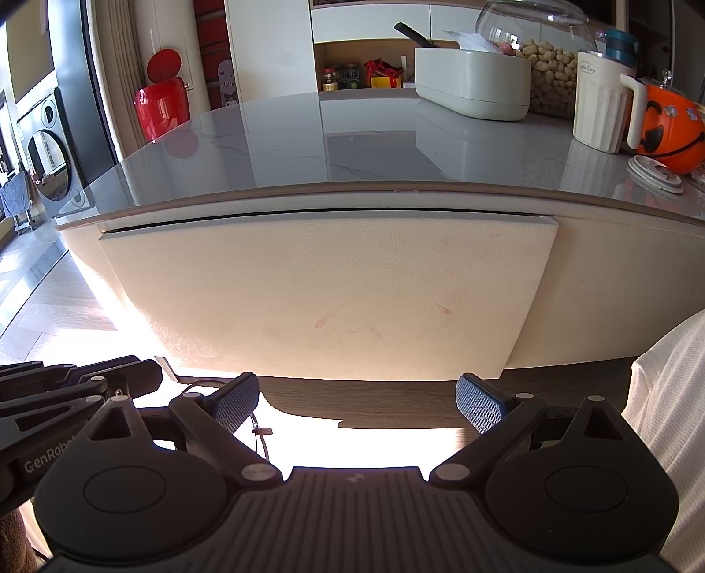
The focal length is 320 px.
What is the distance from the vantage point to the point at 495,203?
236 mm

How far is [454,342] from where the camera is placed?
35.0 centimetres

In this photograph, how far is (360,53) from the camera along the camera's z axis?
4.704ft

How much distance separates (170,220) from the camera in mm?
268

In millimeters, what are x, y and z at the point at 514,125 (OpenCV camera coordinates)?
(226, -240, 376)

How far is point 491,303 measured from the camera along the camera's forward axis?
1.002 feet

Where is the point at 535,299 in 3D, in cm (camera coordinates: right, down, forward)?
(18.5, 0.4, 30.0)

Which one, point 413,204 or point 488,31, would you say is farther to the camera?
point 488,31

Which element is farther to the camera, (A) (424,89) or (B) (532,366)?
(A) (424,89)

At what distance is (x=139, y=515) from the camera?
37 millimetres

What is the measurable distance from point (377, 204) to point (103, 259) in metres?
0.325

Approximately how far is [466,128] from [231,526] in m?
0.430

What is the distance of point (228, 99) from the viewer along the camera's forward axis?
5.344 feet

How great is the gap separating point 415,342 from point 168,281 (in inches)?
11.02

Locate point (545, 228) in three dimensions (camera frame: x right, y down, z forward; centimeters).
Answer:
(15.9, -5.7, 23.7)

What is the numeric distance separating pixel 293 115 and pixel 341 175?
0.318 meters

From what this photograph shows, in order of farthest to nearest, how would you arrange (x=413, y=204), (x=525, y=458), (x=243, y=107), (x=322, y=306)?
(x=243, y=107) → (x=322, y=306) → (x=413, y=204) → (x=525, y=458)

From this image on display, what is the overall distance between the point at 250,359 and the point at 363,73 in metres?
1.697

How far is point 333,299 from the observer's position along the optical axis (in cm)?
31.6

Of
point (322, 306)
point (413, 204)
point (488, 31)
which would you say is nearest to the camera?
point (413, 204)

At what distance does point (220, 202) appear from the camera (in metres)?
0.251

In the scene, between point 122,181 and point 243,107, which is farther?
point 243,107

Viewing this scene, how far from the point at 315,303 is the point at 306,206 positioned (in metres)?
0.106
